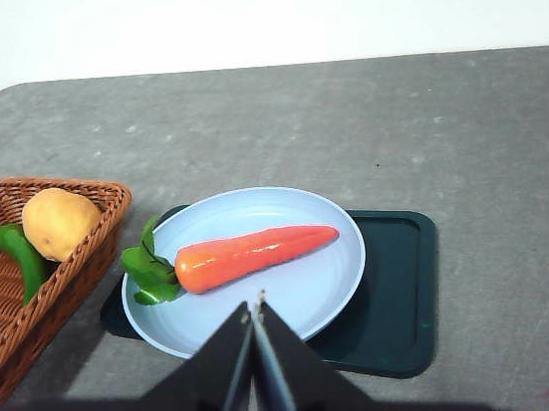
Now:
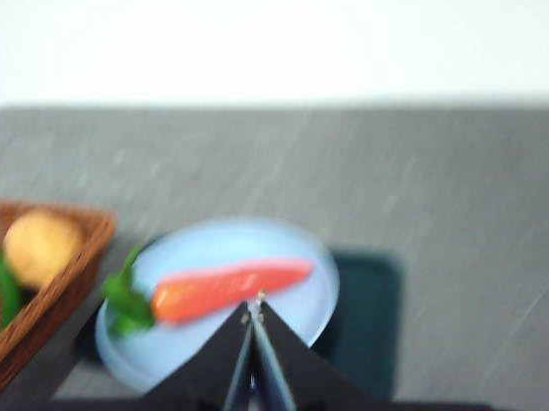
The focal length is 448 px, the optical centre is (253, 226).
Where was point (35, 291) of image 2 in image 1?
[56, 265]
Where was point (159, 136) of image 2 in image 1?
[172, 104]
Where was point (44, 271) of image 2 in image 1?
[63, 246]
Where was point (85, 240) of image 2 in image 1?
[101, 214]
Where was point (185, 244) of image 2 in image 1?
[206, 211]
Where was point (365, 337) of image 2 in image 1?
[399, 298]
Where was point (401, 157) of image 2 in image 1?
[428, 108]
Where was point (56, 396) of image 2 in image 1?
[84, 369]
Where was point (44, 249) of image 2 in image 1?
[62, 222]
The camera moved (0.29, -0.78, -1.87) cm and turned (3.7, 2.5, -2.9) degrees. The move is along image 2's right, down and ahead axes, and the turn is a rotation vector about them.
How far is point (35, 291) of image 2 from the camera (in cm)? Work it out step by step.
Same point in image 1: (56, 265)
Lens distortion: small
With the camera's turn undone = (56, 265) rotated by (-3.7, -2.5, 2.9) degrees = (28, 285)
Disparity in x = 28 - 35 = -7 px, too small to triangulate
Estimated depth: about 42.6 cm
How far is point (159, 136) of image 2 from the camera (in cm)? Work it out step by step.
Same point in image 1: (172, 104)
Lens distortion: small
With the camera's turn undone = (172, 104) rotated by (-3.7, -2.5, 2.9) degrees = (159, 129)
Disparity in y = 129 - 136 = -7 px, too small to triangulate
Estimated depth: about 74.0 cm
